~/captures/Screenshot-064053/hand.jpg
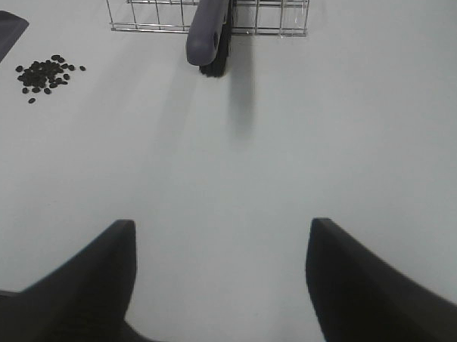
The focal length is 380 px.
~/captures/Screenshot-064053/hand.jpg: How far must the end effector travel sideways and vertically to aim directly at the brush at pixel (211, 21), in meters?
left 0.003 / up 0.056
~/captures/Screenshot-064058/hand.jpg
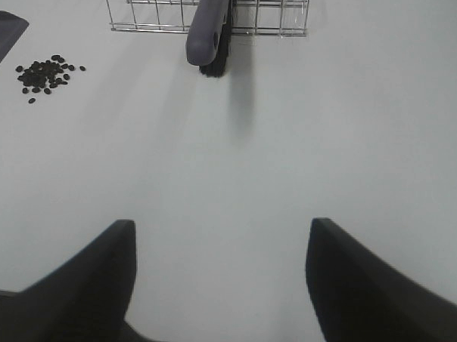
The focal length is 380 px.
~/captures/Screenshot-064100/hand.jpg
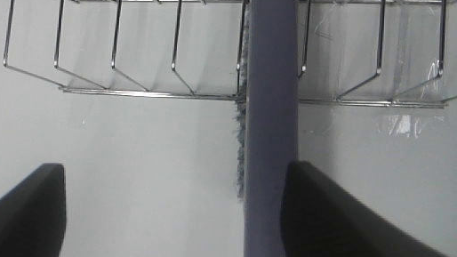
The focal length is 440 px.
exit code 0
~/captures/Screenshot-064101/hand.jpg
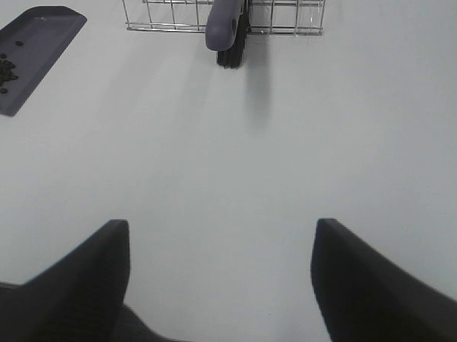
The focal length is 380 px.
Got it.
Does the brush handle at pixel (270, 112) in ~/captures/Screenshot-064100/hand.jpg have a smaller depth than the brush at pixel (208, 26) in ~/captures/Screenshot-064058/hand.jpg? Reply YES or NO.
YES
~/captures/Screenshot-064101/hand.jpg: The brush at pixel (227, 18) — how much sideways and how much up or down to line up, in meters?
right 0.013 / up 0.058
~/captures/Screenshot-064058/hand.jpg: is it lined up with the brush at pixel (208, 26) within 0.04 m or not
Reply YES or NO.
NO
